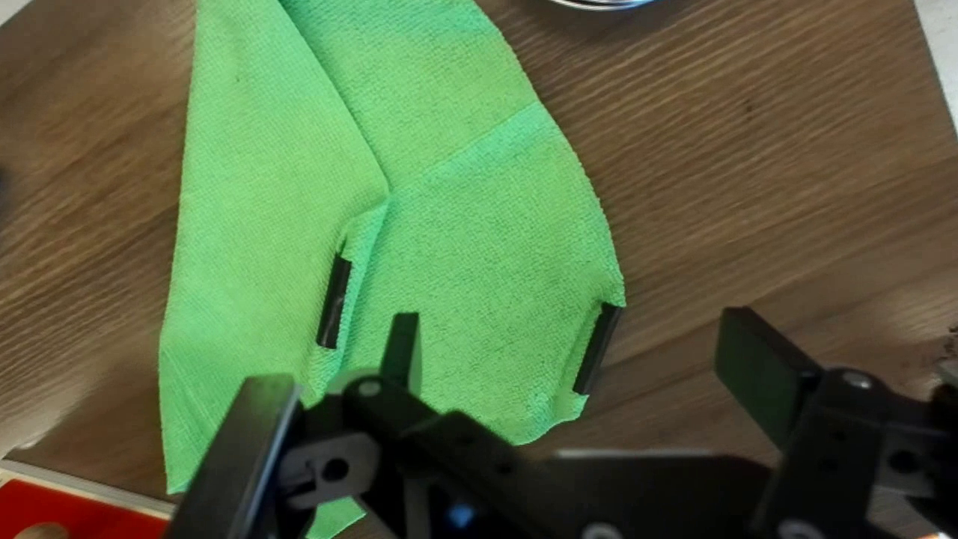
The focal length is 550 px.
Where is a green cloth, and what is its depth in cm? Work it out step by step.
Pixel: (380, 154)
Opposite edges: (177, 245), (611, 245)
Size in the image = 611 - 177 = 434 px
Physical size ~ 21.5 cm
Depth = focal length * physical size / size in the image = 550 * 21.5 / 434 = 27.2 cm
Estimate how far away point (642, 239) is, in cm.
26.9
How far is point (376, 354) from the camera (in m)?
0.301
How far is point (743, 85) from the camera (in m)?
0.241
